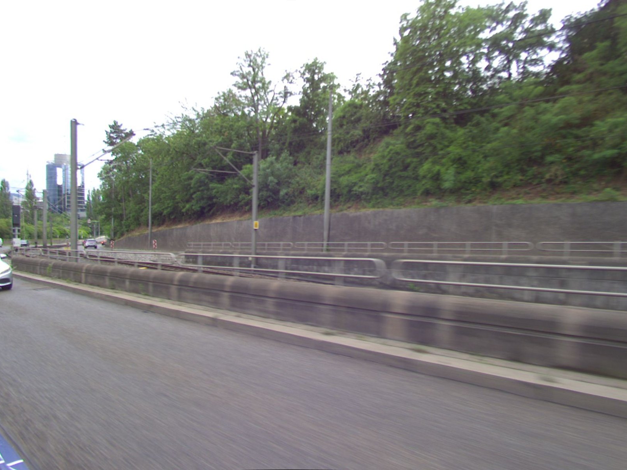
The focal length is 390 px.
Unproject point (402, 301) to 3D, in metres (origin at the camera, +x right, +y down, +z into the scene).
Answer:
(2.89, 2.12, 12.99)

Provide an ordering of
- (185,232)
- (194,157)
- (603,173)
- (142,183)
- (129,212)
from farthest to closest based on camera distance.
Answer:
(129,212)
(142,183)
(194,157)
(185,232)
(603,173)

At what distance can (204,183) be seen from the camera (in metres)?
40.5

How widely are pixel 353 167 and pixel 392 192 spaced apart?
210 inches

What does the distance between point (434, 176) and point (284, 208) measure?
13291 mm

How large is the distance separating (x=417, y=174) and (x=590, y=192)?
9348 millimetres

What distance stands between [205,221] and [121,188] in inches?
1412

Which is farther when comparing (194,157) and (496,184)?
(194,157)

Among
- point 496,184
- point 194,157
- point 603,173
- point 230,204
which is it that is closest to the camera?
point 603,173

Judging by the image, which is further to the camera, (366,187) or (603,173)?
(366,187)

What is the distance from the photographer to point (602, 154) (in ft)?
63.3

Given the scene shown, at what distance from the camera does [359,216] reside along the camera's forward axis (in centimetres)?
2624

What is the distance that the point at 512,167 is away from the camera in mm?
22517

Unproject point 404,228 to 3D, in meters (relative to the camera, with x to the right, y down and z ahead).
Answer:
(5.48, -0.37, 24.00)

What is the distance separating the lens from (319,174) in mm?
34225

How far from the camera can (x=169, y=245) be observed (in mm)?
45563

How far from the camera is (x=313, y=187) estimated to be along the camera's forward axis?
32.3 meters

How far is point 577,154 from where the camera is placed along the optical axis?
2104 centimetres

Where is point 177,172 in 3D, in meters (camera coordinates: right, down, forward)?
(-18.21, -8.10, 51.52)

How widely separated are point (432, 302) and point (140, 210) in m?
56.0

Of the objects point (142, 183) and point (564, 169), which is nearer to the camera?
point (564, 169)

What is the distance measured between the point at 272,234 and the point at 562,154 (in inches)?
794

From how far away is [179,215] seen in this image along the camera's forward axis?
47759 millimetres
